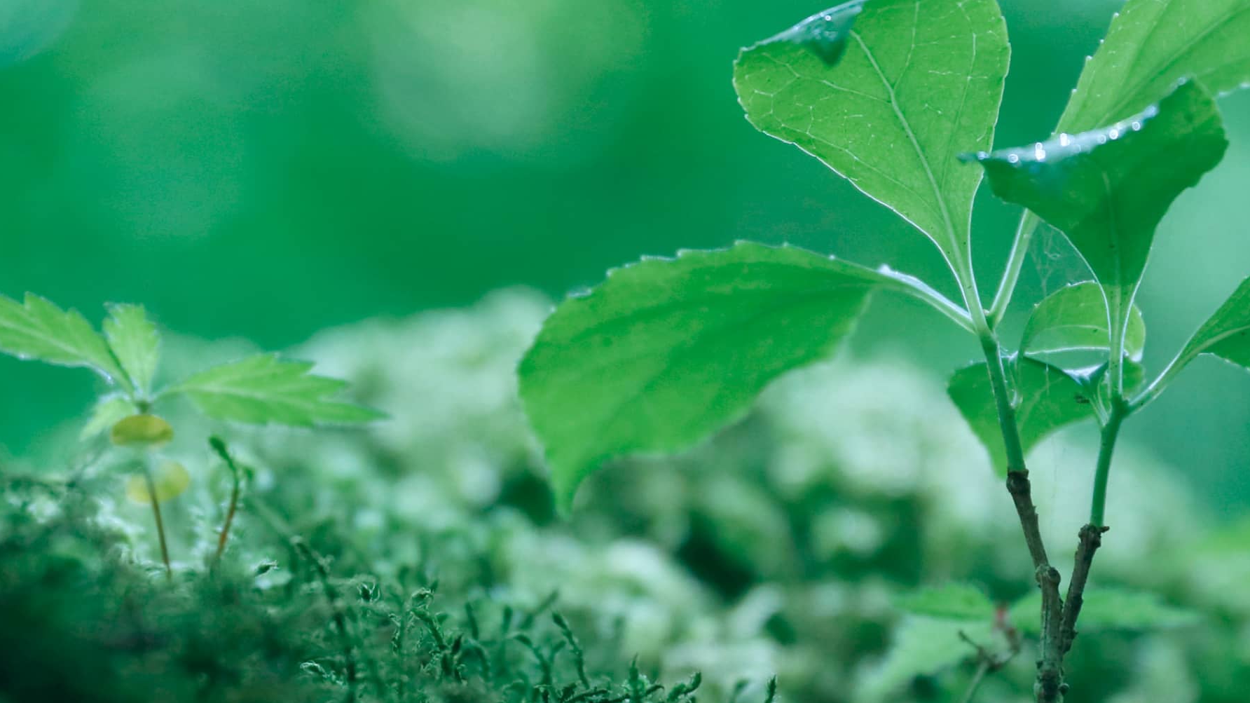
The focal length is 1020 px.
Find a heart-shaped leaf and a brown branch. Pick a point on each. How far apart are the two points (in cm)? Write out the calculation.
Heart-shaped leaf: pixel (681, 349), depth ≈ 12.0 cm
Brown branch: pixel (1078, 580), depth ≈ 10.6 cm
Gap across the image ≈ 4.7 cm
Depth gap = 12.0 - 10.6 = 1.4 cm
Straight-line distance = √(gap across the image² + depth gap²) = √(4.7² + 1.4²) = 4.9 cm
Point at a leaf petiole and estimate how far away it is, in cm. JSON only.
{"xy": [1013, 268], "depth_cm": 12.1}
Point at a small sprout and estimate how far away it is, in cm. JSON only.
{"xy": [235, 493], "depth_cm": 12.7}
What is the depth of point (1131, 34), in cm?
11.0
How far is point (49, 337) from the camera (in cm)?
12.1
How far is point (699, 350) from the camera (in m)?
0.12
